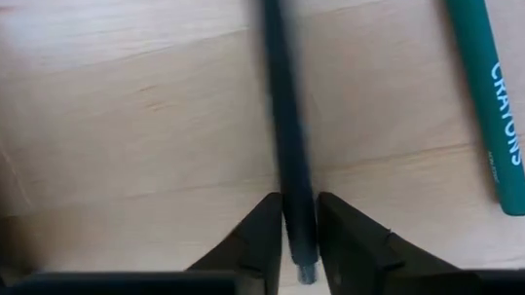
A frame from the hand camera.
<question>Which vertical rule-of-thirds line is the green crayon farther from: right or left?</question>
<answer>Left.</answer>
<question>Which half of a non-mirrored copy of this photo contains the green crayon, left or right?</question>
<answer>Right.</answer>
